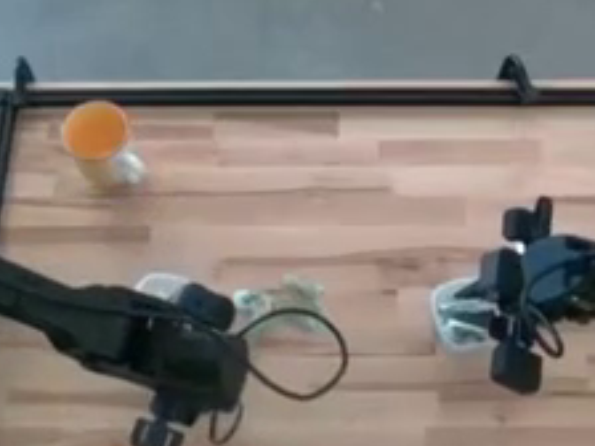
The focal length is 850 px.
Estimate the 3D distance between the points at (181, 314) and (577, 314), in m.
0.421
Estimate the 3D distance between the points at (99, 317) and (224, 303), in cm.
20.3
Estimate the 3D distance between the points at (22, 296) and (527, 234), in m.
0.499
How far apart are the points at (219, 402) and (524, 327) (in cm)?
32.2
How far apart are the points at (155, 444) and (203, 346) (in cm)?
17.6
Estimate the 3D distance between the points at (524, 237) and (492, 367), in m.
0.140
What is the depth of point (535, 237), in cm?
88.4
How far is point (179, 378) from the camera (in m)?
0.809
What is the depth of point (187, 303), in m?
0.950
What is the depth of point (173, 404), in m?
0.931
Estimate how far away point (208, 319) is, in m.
0.935
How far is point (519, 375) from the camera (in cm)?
82.1
